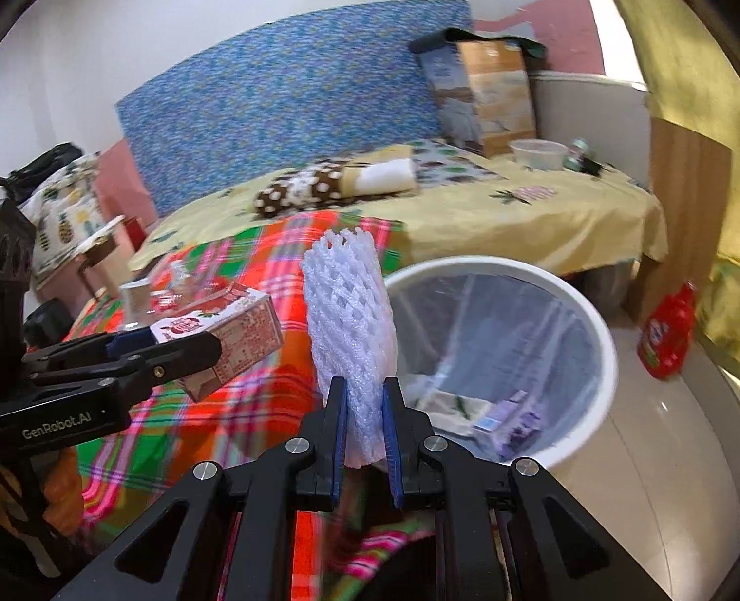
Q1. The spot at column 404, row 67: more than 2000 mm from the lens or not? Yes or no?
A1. No

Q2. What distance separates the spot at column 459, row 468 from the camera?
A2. 65 mm

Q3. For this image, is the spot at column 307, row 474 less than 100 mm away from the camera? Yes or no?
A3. Yes

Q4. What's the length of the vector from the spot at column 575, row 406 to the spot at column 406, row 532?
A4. 172 mm

